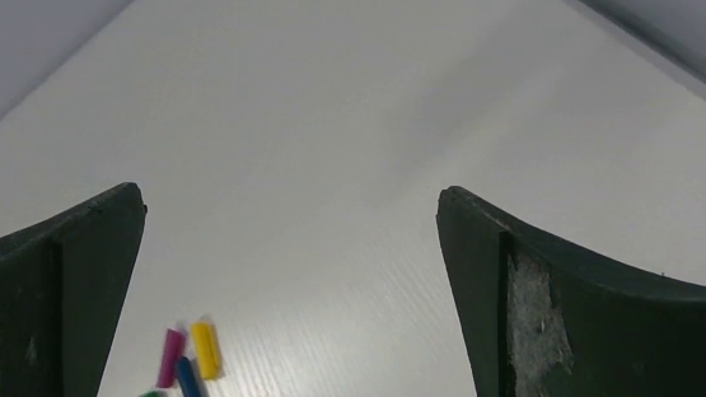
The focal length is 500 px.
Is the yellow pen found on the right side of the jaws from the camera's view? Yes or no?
No.

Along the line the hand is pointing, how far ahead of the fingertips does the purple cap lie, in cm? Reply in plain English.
Along where the gripper points, the separation between its tips and the purple cap is 4.0cm.

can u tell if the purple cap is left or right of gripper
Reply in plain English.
The purple cap is positioned to the gripper's left.

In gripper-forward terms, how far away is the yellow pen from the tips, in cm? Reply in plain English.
Along where the gripper points, the separation between its tips and the yellow pen is 3.6cm.

